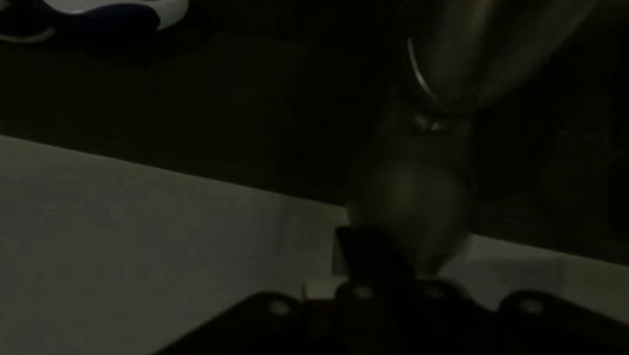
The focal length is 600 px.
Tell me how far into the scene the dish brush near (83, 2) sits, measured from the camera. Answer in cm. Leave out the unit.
34.3
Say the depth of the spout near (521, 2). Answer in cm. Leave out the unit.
11.6
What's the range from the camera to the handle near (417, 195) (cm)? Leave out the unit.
22.8
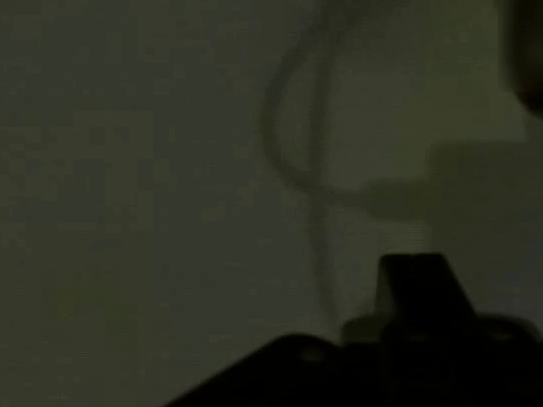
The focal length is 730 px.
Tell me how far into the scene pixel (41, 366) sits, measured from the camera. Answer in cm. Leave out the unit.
29.7
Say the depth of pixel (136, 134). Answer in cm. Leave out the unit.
31.5
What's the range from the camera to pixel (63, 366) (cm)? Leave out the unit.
29.5
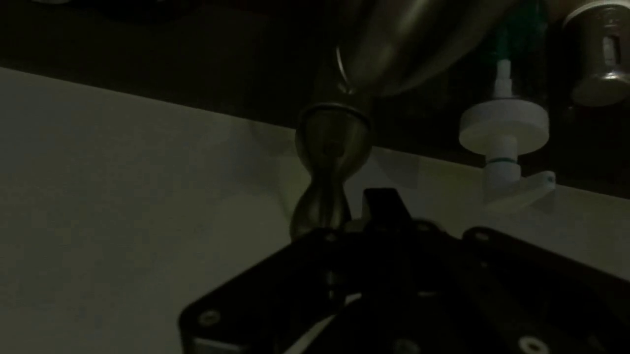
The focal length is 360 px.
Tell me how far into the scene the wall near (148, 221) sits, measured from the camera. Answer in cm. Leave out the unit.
31.7
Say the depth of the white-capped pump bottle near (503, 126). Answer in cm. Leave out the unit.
24.7
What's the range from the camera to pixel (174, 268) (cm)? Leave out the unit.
31.0
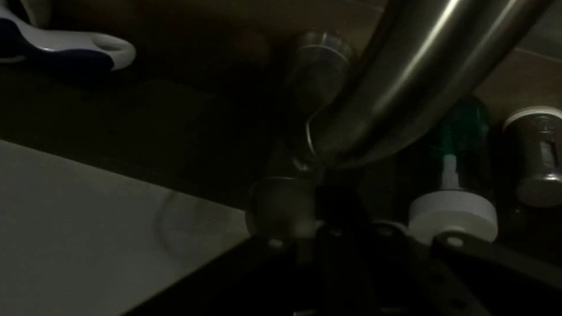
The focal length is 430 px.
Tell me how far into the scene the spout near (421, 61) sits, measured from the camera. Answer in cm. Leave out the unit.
12.1
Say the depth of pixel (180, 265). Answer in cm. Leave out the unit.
34.4
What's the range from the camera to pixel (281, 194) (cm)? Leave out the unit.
25.5
